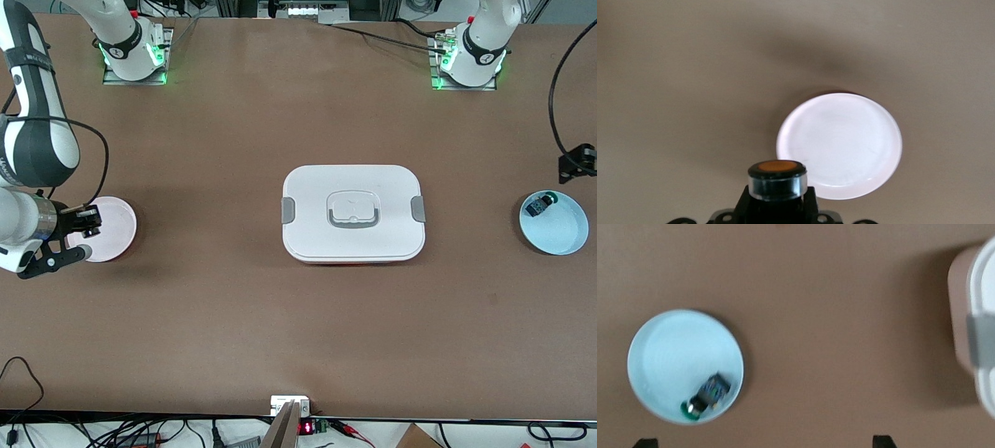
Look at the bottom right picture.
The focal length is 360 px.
Width-wise, the light blue plate @ <662, 353> comes in at 18.6 centimeters.
The distance between the lens and the light blue plate @ <662, 353> is 58.3 centimeters.
